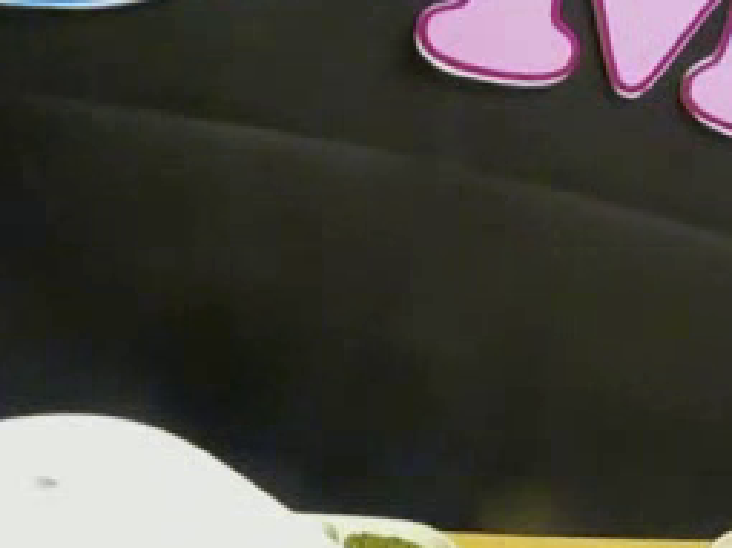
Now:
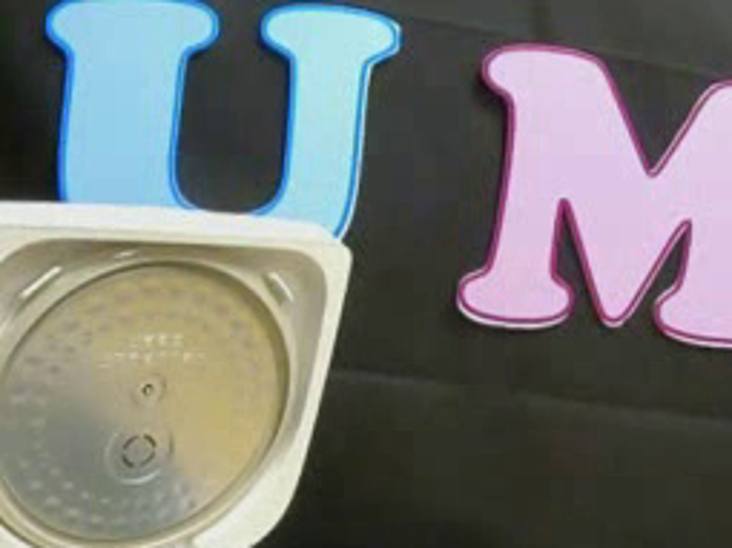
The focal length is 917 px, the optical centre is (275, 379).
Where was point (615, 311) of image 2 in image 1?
[633, 77]
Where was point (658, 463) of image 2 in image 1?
[661, 291]
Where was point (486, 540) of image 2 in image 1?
[427, 380]
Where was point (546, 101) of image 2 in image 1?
out of view
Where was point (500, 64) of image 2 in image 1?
out of view
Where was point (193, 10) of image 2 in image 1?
out of view
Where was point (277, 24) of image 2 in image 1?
out of view
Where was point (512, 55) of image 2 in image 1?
out of view
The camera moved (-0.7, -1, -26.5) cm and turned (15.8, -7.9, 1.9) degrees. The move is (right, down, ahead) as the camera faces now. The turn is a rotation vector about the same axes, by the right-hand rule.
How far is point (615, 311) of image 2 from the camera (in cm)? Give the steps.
Match in image 1: (633, 77)
Lens distortion: too large to triangulate
Estimated depth ≈ 84.7 cm
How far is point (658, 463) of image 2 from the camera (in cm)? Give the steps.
Match in image 1: (661, 291)
Lens distortion: too large to triangulate
Estimated depth ≈ 86.8 cm
